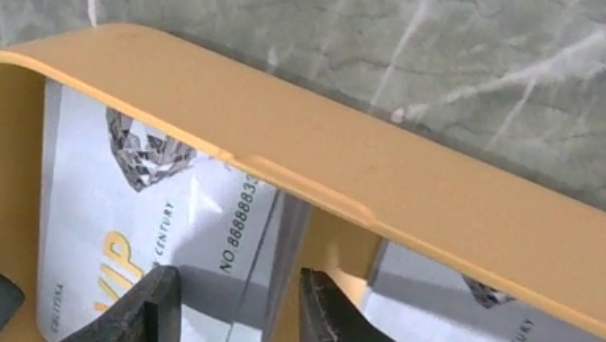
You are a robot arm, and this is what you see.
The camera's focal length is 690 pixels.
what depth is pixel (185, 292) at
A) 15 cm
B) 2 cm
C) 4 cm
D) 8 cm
A

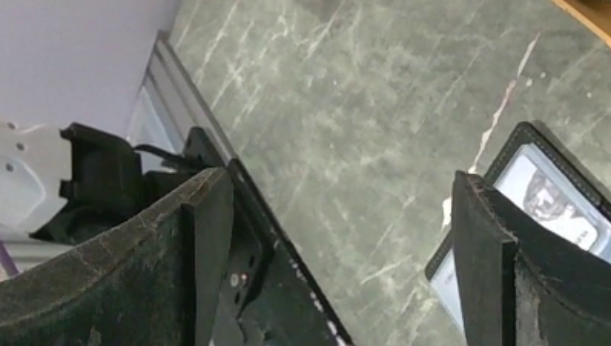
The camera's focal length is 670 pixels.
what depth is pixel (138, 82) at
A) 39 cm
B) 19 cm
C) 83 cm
C

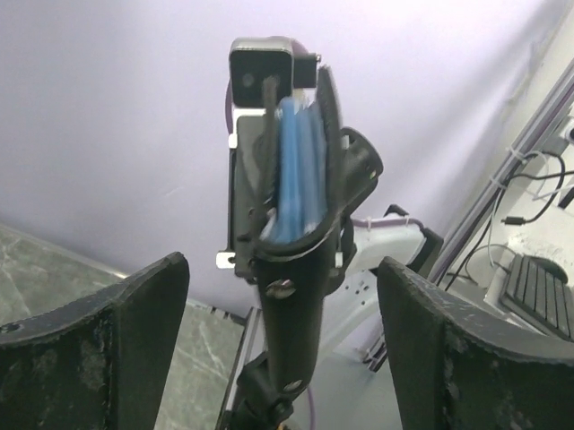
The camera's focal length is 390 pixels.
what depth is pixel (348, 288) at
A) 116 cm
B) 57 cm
B

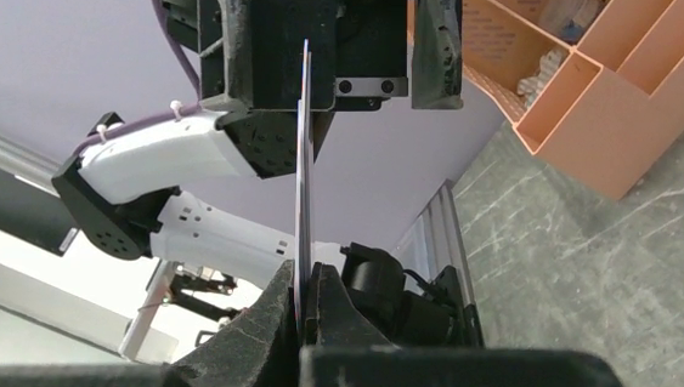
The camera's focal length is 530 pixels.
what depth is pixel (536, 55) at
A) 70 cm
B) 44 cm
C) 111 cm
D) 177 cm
A

